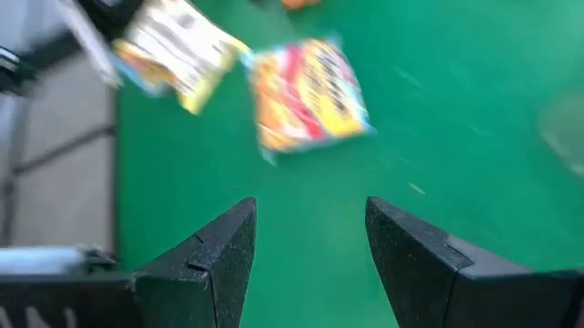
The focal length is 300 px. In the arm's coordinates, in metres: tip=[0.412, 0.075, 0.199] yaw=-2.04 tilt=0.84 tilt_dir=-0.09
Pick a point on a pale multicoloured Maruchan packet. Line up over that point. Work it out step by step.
Pale multicoloured Maruchan packet: at (311, 114)
Going straight down, the gripper lands at: (380, 261)
Gap right in the image ≈ -0.050 m
Gap up in the image ≈ 0.146 m
Image right, in the arm's axes = (cos(yaw), sin(yaw)) = (cos(-2.04), sin(-2.04)) = (-0.452, -0.892)
Image up, in the arm's axes = (-sin(yaw), cos(yaw)) = (0.892, -0.452)
Move = gap right · image right + gap up · image up = -0.050 · (-0.452, -0.892) + 0.146 · (0.892, -0.452) = (0.153, -0.021) m
Target = tip + move = (0.412, 0.075) + (0.153, -0.021) = (0.565, 0.054) m
Distance to move = √(0.153² + (-0.021)²) = 0.154 m
Lined up before moving (within 0.02 m)? 0.154 ≥ 0.02, so no
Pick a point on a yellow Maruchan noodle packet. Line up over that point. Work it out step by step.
Yellow Maruchan noodle packet: at (175, 51)
Going straight down, the gripper lands at: (380, 261)
Gap right in the image ≈ -0.218 m
Gap up in the image ≈ 0.258 m
Image right, in the arm's axes = (cos(yaw), sin(yaw)) = (cos(-2.04), sin(-2.04)) = (-0.452, -0.892)
Image up, in the arm's axes = (-sin(yaw), cos(yaw)) = (0.892, -0.452)
Move = gap right · image right + gap up · image up = -0.218 · (-0.452, -0.892) + 0.258 · (0.892, -0.452) = (0.329, 0.078) m
Target = tip + move = (0.412, 0.075) + (0.329, 0.078) = (0.741, 0.153) m
Distance to move = √(0.329² + 0.078²) = 0.338 m
Lined up before moving (within 0.02 m)? 0.338 ≥ 0.02, so no
